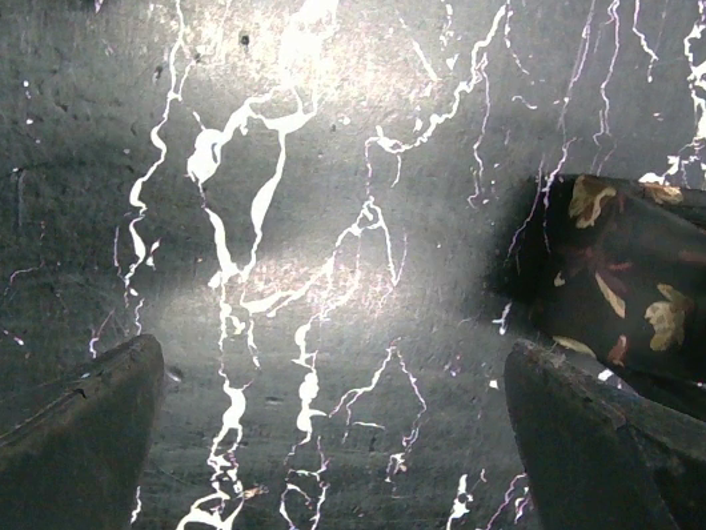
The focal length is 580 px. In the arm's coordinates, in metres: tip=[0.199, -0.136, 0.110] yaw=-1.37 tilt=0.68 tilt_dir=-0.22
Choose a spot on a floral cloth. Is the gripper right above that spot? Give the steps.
Floral cloth: at (660, 297)
Spot straight below the gripper: (260, 266)
Gap right in the image ~ 0.154 m
Gap up in the image ~ -0.011 m
Image right, in the arm's axes = (cos(yaw), sin(yaw)) = (cos(-1.37), sin(-1.37)) = (0.199, -0.980)
Image up, in the arm's axes = (-sin(yaw), cos(yaw)) = (0.980, 0.199)
Move = gap right * image right + gap up * image up = 0.154 * (0.199, -0.980) + (-0.011) * (0.980, 0.199) = (0.020, -0.153) m
Target = tip + move = (0.199, -0.136) + (0.020, -0.153) = (0.219, -0.289) m
Length of the move = sqrt(0.020**2 + (-0.153)**2) = 0.154 m
Lined up (within 0.02 m)? 0.154 >= 0.02, so no
